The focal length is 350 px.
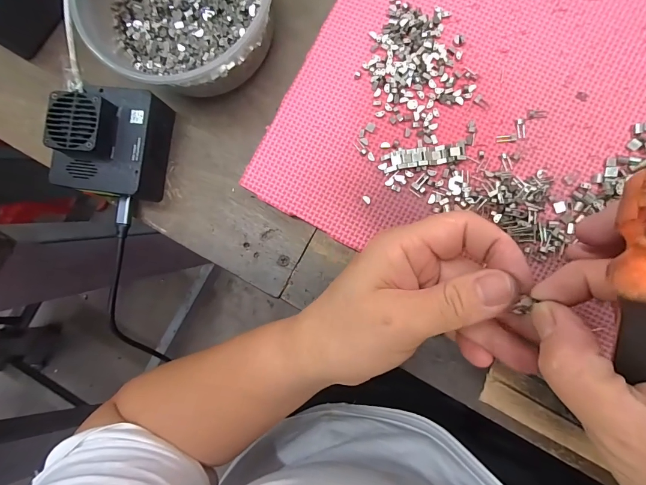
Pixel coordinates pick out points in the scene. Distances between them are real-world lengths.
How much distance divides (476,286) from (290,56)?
232mm

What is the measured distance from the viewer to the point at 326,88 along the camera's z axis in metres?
0.256

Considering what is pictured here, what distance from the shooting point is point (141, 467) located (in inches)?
8.51

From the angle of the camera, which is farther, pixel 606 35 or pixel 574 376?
pixel 606 35

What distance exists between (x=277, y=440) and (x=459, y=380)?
0.667 ft

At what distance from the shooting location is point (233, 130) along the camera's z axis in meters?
0.280

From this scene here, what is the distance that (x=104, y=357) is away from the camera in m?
1.155

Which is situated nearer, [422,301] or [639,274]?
[639,274]

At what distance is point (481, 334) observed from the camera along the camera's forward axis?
0.588 feet

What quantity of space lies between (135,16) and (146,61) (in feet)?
0.128

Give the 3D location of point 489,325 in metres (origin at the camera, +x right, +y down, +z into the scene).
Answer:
(0.086, 0.043, 0.180)

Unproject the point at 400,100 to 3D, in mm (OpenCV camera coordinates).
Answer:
(54, -100, 247)

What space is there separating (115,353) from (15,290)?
84.3 centimetres

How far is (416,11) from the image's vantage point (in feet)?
0.814

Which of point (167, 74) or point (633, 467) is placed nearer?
point (633, 467)

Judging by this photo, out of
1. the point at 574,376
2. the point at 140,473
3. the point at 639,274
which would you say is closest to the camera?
the point at 639,274

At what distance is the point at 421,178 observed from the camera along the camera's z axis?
0.794ft

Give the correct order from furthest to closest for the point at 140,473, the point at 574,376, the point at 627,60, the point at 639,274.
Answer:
the point at 627,60, the point at 140,473, the point at 574,376, the point at 639,274

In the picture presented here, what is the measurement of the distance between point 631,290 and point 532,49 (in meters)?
0.213

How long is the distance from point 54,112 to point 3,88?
12.3cm

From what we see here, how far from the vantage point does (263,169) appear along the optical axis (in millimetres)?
259

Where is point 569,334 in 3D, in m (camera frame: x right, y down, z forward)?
(0.097, 0.036, 0.137)

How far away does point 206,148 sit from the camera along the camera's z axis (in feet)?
0.924
